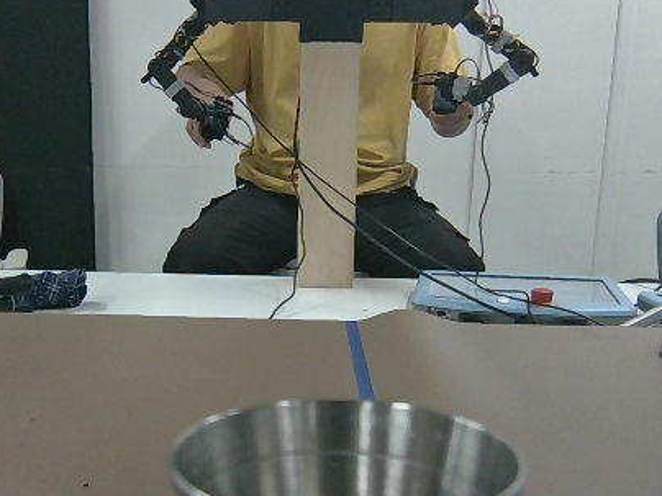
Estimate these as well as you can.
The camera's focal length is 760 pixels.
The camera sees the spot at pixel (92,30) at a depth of 2.404 meters.
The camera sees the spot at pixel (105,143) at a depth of 2.462 meters.
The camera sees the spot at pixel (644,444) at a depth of 0.431 meters.
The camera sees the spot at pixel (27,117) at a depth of 2.285 meters.
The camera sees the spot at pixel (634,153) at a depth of 2.567 meters.
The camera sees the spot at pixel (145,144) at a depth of 2.474 meters.
